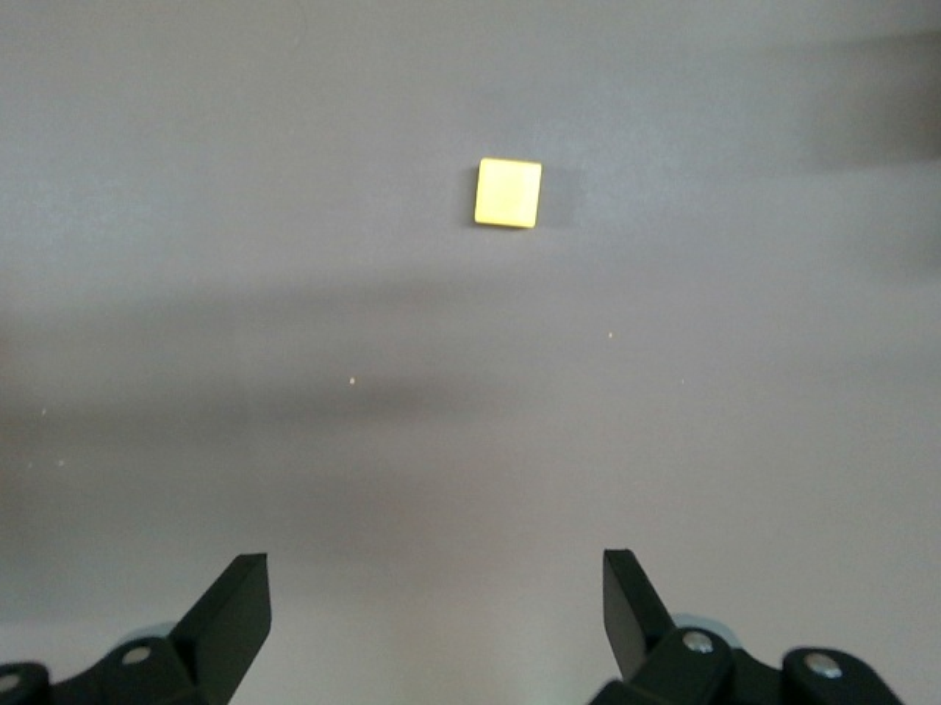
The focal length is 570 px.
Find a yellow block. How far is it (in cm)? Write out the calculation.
Position in the image: (507, 184)
Edge pixels: (504, 225), (511, 160)
Size in the image = sqrt((511 - 504)^2 + (225 - 160)^2) = 65 px
Real size: about 5.2 cm
Depth = focal length * real size / size in the image = 570 * 5.2 / 65 = 45.6 cm
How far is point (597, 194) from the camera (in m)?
0.49
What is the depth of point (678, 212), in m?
0.49
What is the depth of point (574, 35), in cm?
46.7
